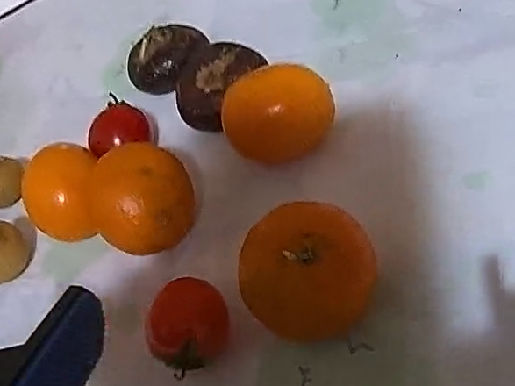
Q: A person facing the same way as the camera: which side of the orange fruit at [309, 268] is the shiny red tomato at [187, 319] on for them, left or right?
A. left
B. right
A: A
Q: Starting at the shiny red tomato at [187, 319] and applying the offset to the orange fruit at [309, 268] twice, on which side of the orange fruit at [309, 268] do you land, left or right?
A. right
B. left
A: A
